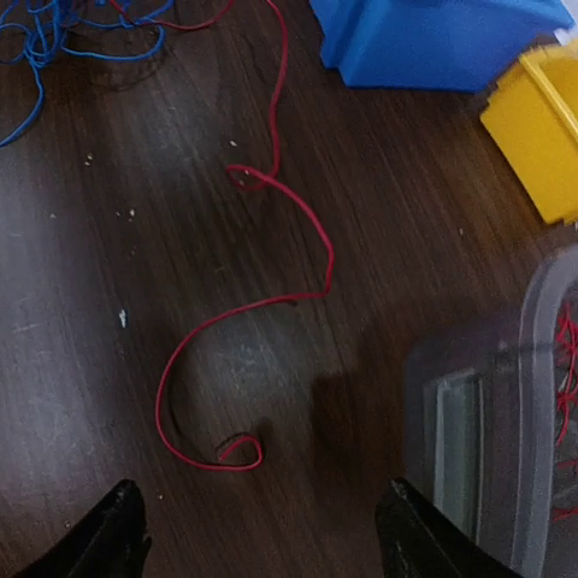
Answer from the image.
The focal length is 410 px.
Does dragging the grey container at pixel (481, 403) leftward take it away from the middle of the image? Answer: no
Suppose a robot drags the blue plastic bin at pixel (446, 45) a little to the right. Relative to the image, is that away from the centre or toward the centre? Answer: away from the centre
